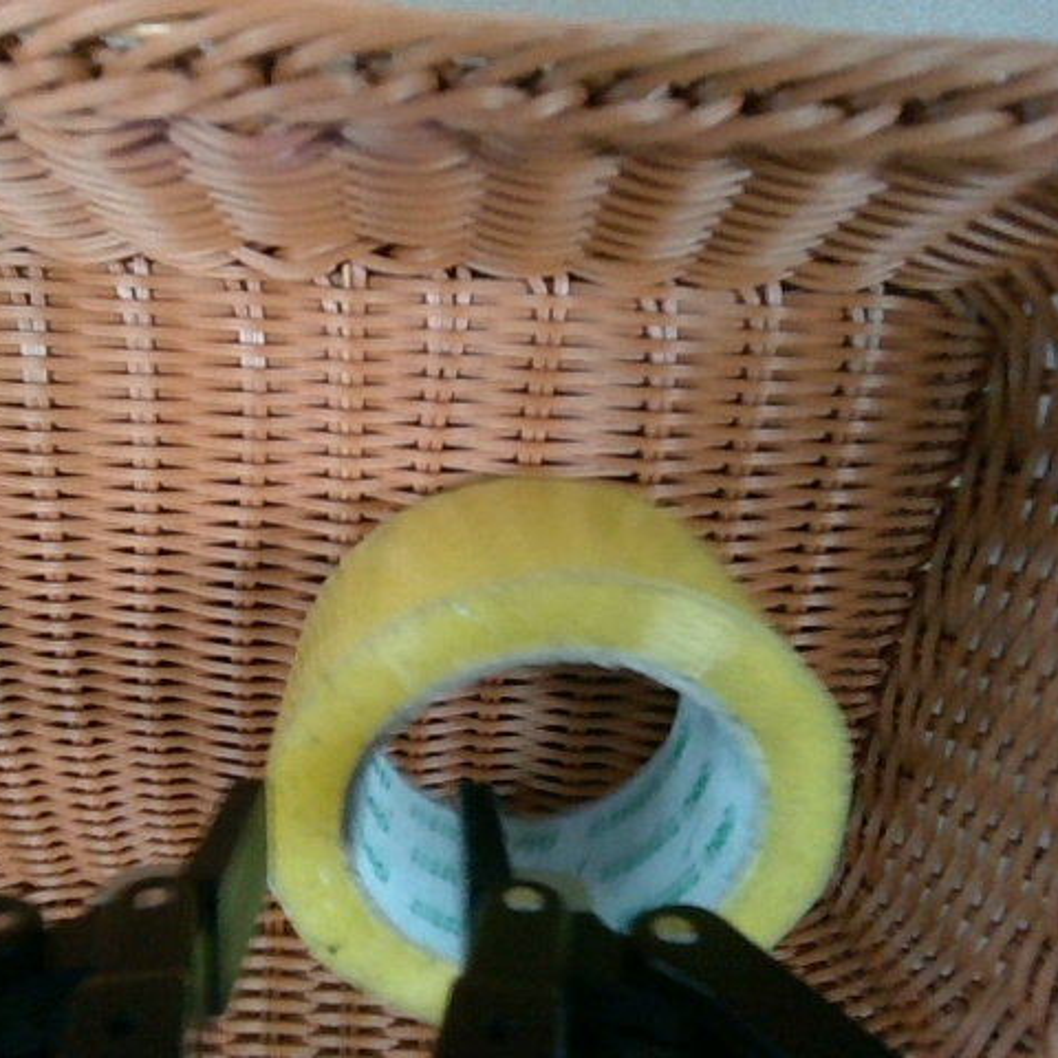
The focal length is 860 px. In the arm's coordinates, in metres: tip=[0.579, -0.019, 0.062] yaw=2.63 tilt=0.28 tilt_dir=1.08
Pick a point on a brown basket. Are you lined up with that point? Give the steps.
Brown basket: pixel (106, 303)
Where the gripper would land: (362, 845)
Error right in the image ≈ -0.051 m
Error up in the image ≈ 0.100 m
Image right, in the arm's axes = (cos(yaw), sin(yaw)) = (cos(2.63), sin(2.63)) = (-0.872, 0.490)
Image up, in the arm's axes = (-sin(yaw), cos(yaw)) = (-0.490, -0.872)
Move = error right · image right + error up · image up = -0.051 · (-0.872, 0.490) + 0.100 · (-0.490, -0.872) = (-0.005, -0.112) m
Goal = tip + move = (0.579, -0.019) + (-0.005, -0.112) = (0.574, -0.131) m
Length of the move = √((-0.005)² + (-0.112)²) = 0.112 m
Lined up (within 0.02 m)? 0.112 ≥ 0.02, so no
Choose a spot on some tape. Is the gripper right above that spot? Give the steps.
Tape: pixel (519, 571)
Where the gripper would land: (362, 845)
Error right in the image ≈ 0.029 m
Error up in the image ≈ 0.059 m
Image right, in the arm's axes = (cos(yaw), sin(yaw)) = (cos(2.63), sin(2.63)) = (-0.872, 0.490)
Image up, in the arm's axes = (-sin(yaw), cos(yaw)) = (-0.490, -0.872)
Move = error right · image right + error up · image up = 0.029 · (-0.872, 0.490) + 0.059 · (-0.490, -0.872) = (-0.054, -0.037) m
Goal = tip + move = (0.579, -0.019) + (-0.054, -0.037) = (0.525, -0.056) m
Length of the move = √((-0.054)² + (-0.037)²) = 0.065 m
Lined up (within 0.02 m)? 0.065 ≥ 0.02, so no
